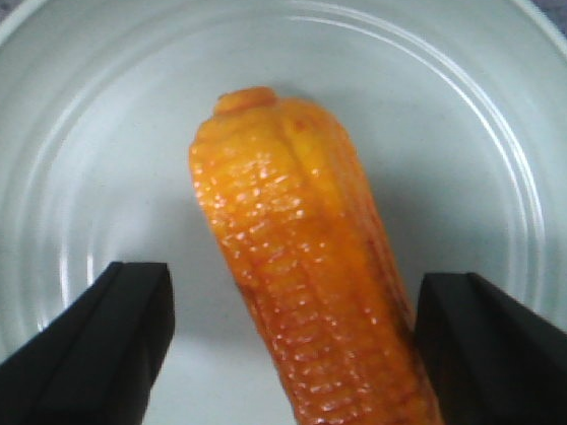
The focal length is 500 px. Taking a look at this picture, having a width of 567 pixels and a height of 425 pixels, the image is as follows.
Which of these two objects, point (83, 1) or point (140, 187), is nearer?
point (83, 1)

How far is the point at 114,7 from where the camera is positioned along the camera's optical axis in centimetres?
13.2

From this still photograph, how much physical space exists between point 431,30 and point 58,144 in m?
0.112

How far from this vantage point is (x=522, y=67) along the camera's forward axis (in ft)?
0.456

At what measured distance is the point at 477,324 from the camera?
9.4 centimetres

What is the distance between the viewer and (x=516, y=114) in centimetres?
14.6

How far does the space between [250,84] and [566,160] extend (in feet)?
0.318

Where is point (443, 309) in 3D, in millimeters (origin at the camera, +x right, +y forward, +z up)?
(32, 99, -19)

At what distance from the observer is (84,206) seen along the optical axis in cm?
14.9

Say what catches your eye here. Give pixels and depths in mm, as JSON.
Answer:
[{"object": "corn", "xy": [307, 303], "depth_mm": 117}]

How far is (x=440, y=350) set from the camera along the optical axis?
0.099m

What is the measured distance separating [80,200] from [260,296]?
6.6 centimetres

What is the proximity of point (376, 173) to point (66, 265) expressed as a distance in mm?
97

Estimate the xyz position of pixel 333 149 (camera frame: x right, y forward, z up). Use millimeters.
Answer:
(12, 119, 15)

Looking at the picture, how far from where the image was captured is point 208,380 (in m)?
0.158

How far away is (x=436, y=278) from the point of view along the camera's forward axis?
10.9 cm

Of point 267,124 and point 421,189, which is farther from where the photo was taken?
point 421,189

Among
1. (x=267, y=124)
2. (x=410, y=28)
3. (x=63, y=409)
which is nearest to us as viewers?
(x=63, y=409)
